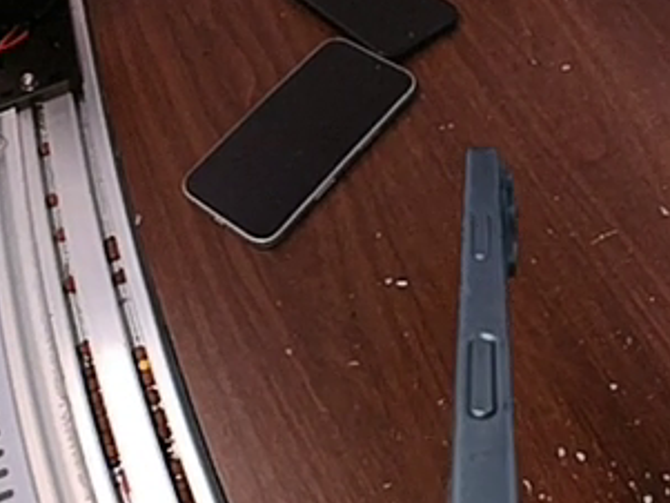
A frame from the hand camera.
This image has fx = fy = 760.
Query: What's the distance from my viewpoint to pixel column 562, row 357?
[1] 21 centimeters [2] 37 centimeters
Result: 2
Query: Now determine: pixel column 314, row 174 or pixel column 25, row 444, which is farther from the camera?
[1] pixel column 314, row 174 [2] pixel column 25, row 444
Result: 1
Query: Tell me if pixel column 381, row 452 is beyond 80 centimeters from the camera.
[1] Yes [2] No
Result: 2
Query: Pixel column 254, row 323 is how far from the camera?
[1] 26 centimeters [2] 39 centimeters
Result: 2
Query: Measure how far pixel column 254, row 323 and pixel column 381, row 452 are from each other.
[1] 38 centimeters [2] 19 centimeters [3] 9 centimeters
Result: 3
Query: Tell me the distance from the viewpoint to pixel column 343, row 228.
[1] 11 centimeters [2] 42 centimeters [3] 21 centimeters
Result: 2
